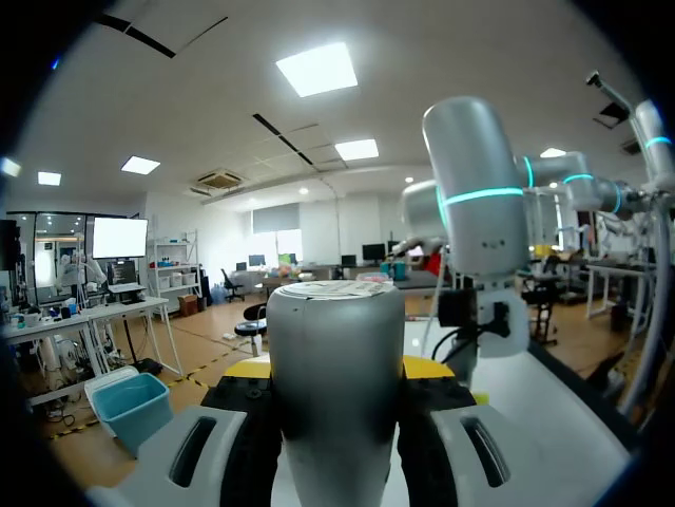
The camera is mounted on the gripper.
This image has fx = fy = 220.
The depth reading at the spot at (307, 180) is 4.2 metres.
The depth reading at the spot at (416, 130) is 2.6 metres.
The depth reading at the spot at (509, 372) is 0.3 metres.
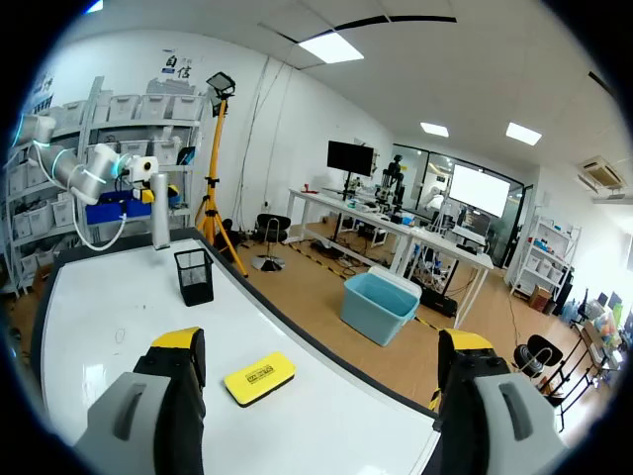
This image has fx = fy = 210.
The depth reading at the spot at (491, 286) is 2.7 metres.
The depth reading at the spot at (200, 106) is 1.3 metres.
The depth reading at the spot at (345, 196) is 2.6 metres.
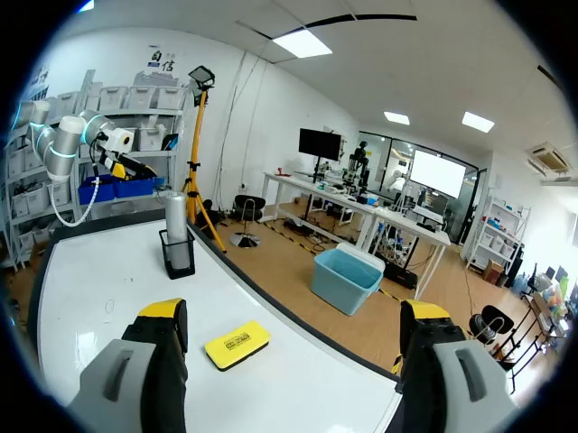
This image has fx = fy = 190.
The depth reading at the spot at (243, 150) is 2.8 metres.
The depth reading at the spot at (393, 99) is 2.8 metres.
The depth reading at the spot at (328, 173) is 3.4 metres.
